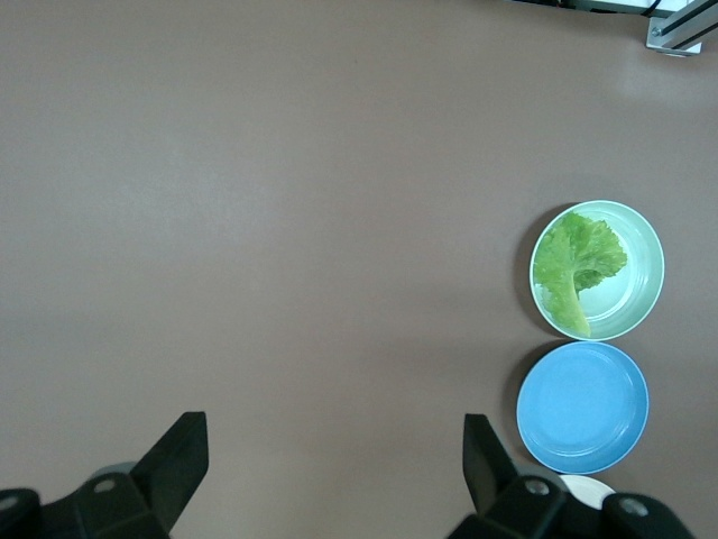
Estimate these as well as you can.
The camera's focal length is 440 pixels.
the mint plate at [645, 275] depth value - 62.4 cm
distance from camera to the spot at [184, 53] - 57.0 cm
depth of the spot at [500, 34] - 59.7 cm
